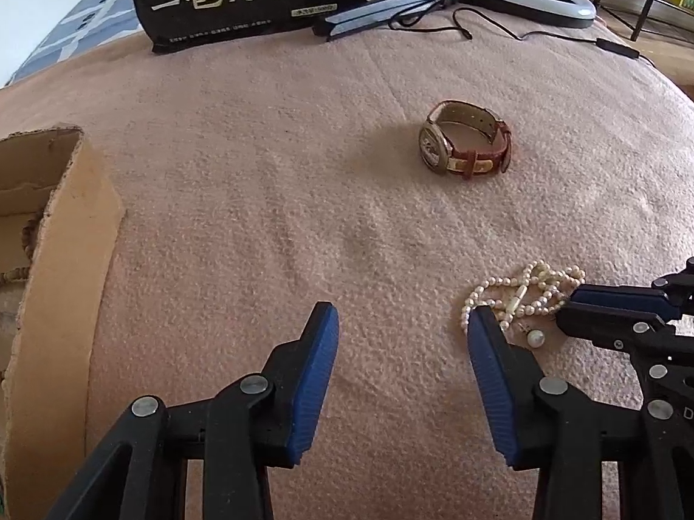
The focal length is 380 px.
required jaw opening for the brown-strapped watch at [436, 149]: 5.7 cm
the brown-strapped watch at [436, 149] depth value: 22.0 cm
